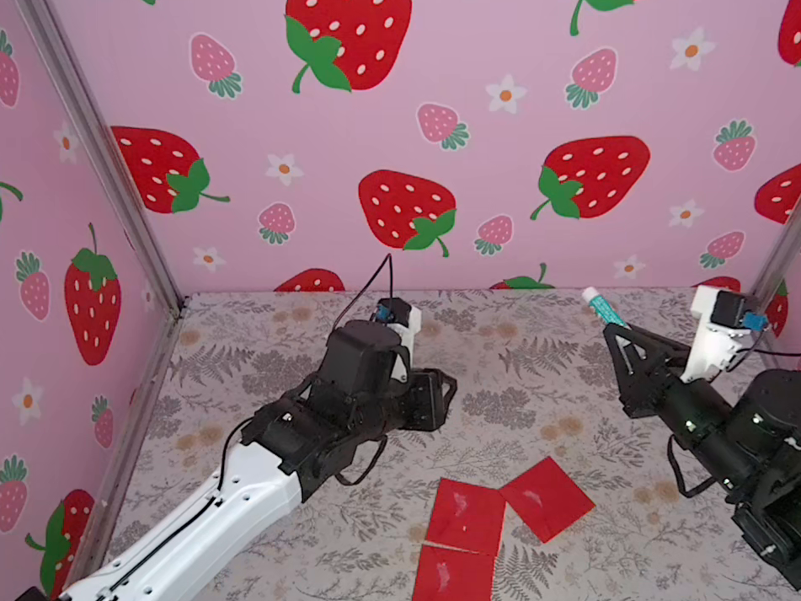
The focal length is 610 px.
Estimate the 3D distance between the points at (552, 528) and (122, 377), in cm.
82.8
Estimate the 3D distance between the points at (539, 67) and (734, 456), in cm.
66.3
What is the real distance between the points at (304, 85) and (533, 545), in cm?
78.2
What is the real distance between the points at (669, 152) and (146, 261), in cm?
96.4
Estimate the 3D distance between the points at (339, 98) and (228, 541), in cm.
73.4
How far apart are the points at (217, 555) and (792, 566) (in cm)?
46.5
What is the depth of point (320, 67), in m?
0.927
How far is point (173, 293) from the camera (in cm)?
123.7
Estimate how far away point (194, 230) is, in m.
1.128
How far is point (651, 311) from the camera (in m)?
1.229
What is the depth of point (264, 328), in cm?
119.5
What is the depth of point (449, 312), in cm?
121.9
